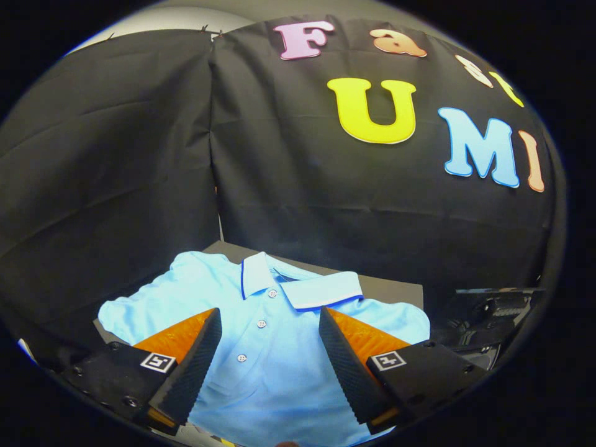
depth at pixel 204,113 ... 61cm.
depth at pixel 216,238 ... 79cm.
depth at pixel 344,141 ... 66cm.
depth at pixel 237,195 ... 75cm.
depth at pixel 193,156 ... 63cm.
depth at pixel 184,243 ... 67cm.
